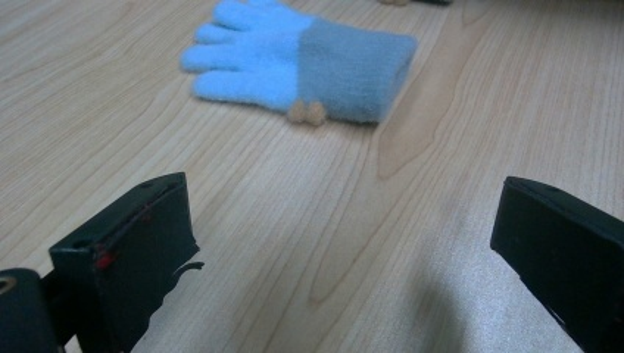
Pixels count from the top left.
- Which one's further back, pixel (278, 33) or pixel (56, 216)? Format: JSON
- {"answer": "pixel (278, 33)"}
- What's the distance to pixel (593, 162) from the camera position (inches)? A rough figure will do. Format: JSON
- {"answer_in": 5}
- Pixel (278, 33) and pixel (106, 193): distance (inches)? A rough figure will do. Format: JSON
- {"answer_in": 5}
- Quick one: depth of pixel (161, 62) (inches)? A rough figure will do. Format: JSON
- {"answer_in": 8}
